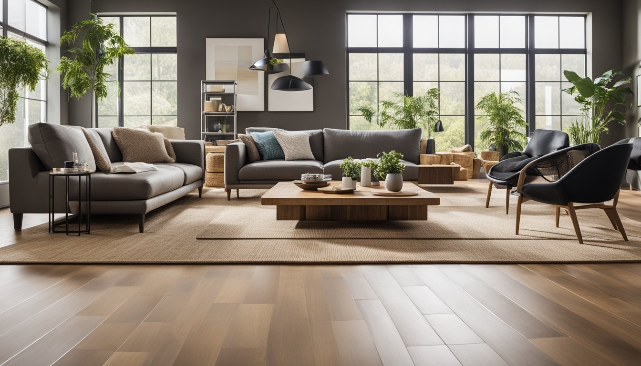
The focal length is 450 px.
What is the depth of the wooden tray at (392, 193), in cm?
331.2
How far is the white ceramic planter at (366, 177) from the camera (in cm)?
391.2
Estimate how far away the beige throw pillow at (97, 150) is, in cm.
370.9
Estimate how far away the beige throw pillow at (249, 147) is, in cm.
563.3
